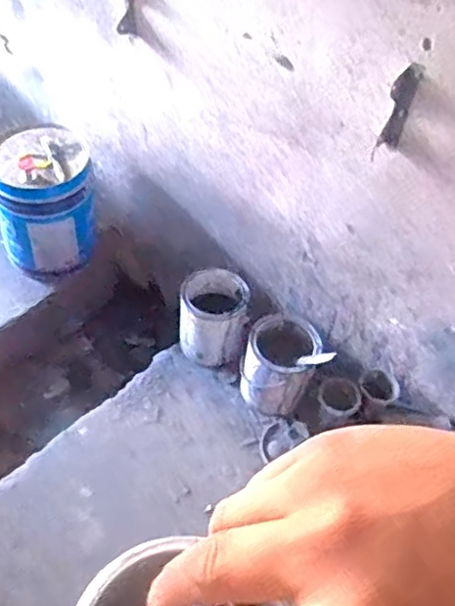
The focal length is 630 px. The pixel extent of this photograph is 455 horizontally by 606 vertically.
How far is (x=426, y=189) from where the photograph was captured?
47.99 inches

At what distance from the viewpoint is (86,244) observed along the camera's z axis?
182.8 cm

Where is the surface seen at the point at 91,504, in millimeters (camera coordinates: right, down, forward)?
(-314, 466, 1441)

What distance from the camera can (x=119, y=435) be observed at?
1541 millimetres

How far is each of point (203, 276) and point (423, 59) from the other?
79.4 centimetres

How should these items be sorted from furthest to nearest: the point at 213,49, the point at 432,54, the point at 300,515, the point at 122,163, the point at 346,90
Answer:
the point at 122,163 → the point at 213,49 → the point at 346,90 → the point at 432,54 → the point at 300,515

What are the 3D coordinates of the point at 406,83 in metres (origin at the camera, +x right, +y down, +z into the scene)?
(0.311, -0.381, 1.110)

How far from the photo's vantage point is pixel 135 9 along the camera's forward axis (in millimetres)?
1426

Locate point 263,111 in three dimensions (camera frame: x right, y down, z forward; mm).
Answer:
(78, -415, 1374)

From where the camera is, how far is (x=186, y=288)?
5.413 feet

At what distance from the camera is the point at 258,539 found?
19.3 centimetres

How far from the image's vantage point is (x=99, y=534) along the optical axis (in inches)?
55.58

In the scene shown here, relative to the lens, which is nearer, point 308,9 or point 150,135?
point 308,9

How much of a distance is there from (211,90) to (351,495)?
136.6 centimetres

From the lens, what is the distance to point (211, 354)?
170.3 centimetres

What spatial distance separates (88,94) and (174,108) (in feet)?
1.077

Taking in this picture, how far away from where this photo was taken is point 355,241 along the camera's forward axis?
1.437m

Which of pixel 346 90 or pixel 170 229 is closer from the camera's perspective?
pixel 346 90

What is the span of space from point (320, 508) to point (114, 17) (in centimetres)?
151.0

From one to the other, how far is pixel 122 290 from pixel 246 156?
704mm

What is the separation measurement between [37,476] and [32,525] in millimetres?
112

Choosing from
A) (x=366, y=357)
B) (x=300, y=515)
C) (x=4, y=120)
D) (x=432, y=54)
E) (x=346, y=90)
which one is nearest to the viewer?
(x=300, y=515)

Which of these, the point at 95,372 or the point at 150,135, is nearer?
the point at 150,135
